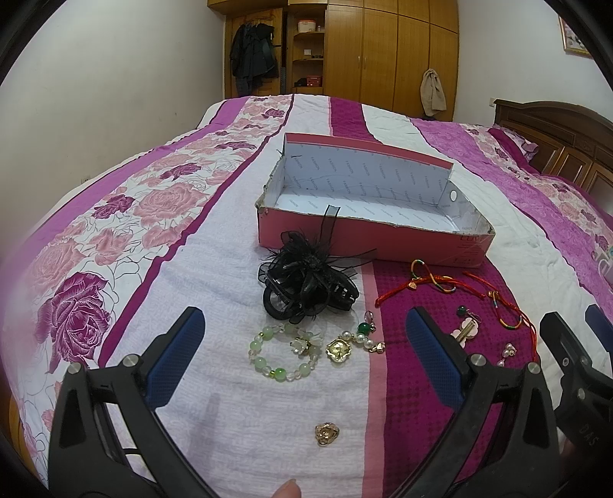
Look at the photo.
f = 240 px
<question>Between the spot at (136, 254) and the spot at (315, 318), which is nearer the lens?</question>
<answer>The spot at (315, 318), by the look of it.</answer>
<question>Please report the distance between the lens and the spot at (119, 135). Give it in metres.</question>
<answer>Roughly 1.188 metres from the viewpoint.</answer>
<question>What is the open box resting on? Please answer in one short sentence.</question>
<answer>The open box is resting on the quilt-covered bed.</answer>
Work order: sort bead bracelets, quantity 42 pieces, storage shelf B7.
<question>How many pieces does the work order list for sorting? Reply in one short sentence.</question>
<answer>The work order lists 42 pieces.</answer>
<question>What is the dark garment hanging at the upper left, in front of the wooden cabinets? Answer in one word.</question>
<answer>Jacket</answer>
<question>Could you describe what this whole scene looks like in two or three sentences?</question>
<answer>A bedroom is seen from above a bed covered with a floral quilt in white, pink and purple. Various pieces of jewellery and trinkets are spread out on the quilt in front of an open box, and dark gripper fingers reach in from the edges. Wooden cabinets and hanging clothes are visible in the background.</answer>
<question>the depth at the spot at (288, 212) (metres)?</question>
<answer>It's about 0.208 metres away.</answer>
<question>How far does the pink cardboard box at (387, 245) lie from the point of view of this shot (metres)?</question>
<answer>About 0.217 metres.</answer>
